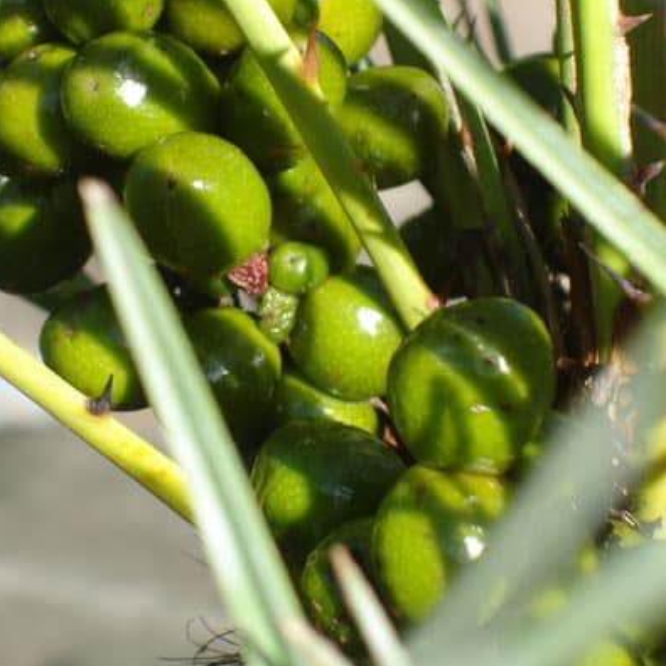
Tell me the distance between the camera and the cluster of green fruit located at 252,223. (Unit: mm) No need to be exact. Approx. 256 mm.
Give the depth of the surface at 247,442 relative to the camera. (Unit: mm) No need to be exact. Approx. 271 mm.
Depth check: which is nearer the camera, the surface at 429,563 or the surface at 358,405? The surface at 429,563.
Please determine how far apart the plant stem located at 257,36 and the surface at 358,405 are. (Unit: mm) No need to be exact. Approx. 54 mm.
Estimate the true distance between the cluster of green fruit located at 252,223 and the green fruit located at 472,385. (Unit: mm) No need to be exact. Approx. 37 mm.
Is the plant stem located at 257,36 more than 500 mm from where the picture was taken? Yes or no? No.
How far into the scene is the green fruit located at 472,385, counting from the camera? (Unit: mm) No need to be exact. Approx. 235 mm.
